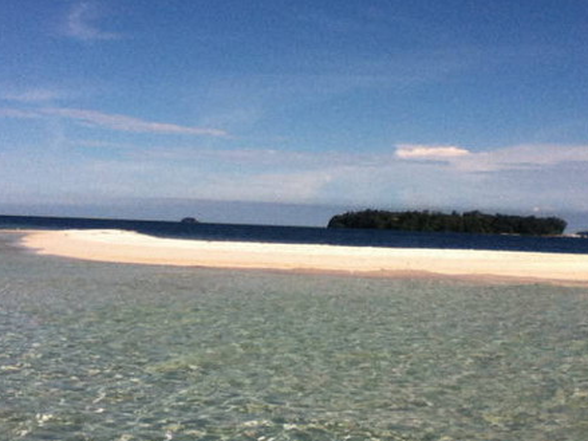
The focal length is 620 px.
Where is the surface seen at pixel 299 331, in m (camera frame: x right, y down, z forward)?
(0.13, 2.74, 15.23)

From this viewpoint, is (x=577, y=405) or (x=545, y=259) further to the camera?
(x=545, y=259)

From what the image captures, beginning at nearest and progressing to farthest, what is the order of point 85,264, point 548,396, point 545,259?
1. point 548,396
2. point 85,264
3. point 545,259

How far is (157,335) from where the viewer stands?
14229mm

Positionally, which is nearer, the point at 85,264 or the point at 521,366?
the point at 521,366

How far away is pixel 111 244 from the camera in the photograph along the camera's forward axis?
5148cm

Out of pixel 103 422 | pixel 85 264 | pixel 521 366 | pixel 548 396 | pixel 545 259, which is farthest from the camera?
pixel 545 259

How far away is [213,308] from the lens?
61.0 feet

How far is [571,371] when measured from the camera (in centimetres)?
1186

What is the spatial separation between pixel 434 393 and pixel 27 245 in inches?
1951

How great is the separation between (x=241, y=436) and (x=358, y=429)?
1.58 metres

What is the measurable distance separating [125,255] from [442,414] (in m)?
35.2

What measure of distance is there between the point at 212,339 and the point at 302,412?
532 centimetres

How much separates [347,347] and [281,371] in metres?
2.63

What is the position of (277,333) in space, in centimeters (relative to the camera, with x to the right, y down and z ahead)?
(-39, 272, 1491)

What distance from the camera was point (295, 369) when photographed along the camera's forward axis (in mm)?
11472

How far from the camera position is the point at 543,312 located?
19.8 meters

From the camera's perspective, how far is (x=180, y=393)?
382 inches

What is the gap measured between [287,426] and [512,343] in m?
7.98

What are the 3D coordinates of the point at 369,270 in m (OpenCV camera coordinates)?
(4.10, 2.72, 33.99)

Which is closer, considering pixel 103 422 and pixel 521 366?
pixel 103 422

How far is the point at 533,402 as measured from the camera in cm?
976

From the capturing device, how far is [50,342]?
13.0m
